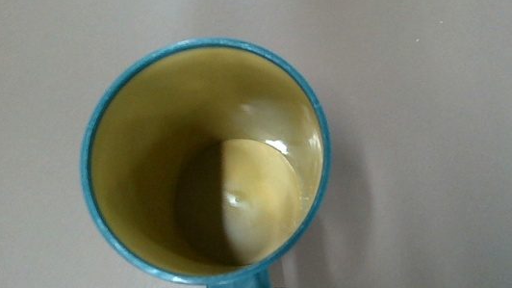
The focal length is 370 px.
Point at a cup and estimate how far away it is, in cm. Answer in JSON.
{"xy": [206, 154], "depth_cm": 19.7}
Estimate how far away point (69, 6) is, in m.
0.271
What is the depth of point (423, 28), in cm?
24.3
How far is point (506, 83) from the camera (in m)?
0.227
